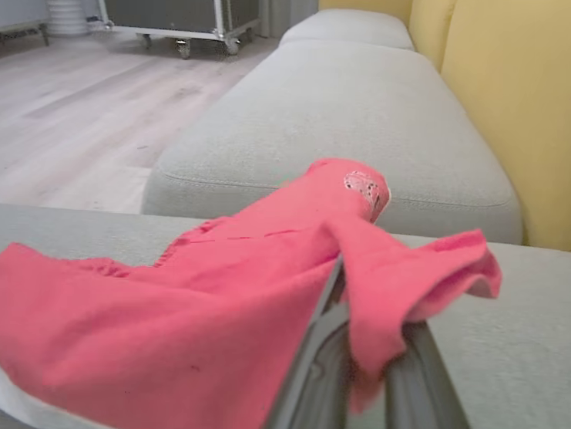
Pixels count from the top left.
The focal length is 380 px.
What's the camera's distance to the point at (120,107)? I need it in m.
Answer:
About 1.76 m from the camera.
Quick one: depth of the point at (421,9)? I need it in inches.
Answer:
About 69 in from the camera.
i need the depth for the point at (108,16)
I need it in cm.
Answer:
245 cm.
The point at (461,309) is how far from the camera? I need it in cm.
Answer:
It's 27 cm away.
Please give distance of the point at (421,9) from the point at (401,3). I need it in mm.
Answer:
~567 mm
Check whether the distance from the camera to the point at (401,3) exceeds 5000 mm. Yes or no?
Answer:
No.
